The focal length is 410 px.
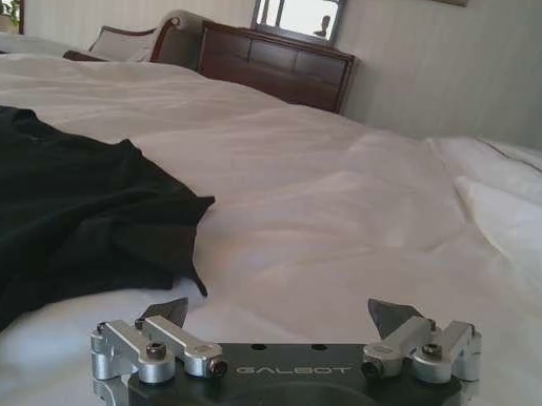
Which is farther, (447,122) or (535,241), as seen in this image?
(447,122)

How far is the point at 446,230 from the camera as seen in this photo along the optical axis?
569 millimetres

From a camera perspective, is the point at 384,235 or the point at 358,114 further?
the point at 358,114

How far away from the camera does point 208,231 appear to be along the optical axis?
1.300 feet

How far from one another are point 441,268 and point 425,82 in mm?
3092

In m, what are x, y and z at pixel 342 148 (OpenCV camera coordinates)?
(0.155, -0.117, 0.902)

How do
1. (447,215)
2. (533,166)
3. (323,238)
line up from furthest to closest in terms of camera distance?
(533,166)
(447,215)
(323,238)

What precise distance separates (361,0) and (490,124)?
134.7cm

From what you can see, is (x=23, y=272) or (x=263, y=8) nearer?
(x=23, y=272)

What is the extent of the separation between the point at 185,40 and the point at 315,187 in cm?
283.3

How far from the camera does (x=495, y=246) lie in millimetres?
560

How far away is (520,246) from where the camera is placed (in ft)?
1.691

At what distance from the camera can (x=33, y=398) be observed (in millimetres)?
198

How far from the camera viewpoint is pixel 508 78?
3021mm

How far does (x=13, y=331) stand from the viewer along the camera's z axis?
0.764 feet

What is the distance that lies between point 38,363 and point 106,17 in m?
4.195

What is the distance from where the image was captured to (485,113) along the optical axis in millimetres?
3117

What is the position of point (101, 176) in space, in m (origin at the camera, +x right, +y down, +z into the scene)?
(-0.185, -0.029, 0.446)

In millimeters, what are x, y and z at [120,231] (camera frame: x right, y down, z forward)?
(-120, 23, 324)

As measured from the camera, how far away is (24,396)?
198 mm

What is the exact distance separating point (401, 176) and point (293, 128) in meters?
0.313

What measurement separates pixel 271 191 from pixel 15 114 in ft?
1.153

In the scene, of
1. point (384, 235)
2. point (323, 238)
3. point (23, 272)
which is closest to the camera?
point (23, 272)
